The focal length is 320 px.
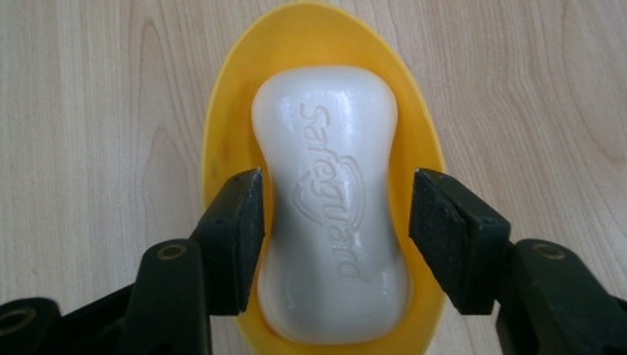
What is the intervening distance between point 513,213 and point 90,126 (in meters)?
0.210

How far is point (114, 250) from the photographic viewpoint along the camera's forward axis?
14.8 centimetres

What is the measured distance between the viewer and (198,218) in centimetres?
15.0

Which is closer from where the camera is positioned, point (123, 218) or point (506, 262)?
point (506, 262)

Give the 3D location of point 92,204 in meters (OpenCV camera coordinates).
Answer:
(-0.104, 0.013, 0.151)

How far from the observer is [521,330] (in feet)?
0.196

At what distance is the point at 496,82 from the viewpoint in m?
0.165

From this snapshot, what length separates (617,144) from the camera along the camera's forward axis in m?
0.161

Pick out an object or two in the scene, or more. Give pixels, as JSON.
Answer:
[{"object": "white soap bar", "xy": [330, 200]}]

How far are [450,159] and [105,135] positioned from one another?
16.9cm

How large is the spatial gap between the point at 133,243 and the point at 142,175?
0.105ft

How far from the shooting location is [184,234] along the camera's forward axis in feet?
0.490

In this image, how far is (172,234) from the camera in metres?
0.149

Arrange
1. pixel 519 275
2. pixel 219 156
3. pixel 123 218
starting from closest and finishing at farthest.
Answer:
1. pixel 519 275
2. pixel 219 156
3. pixel 123 218

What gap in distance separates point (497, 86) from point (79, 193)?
0.213 m

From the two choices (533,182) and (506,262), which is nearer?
(506,262)

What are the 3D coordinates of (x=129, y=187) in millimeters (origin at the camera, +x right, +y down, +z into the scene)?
(-87, 5, 152)

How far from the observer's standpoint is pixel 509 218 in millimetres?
154
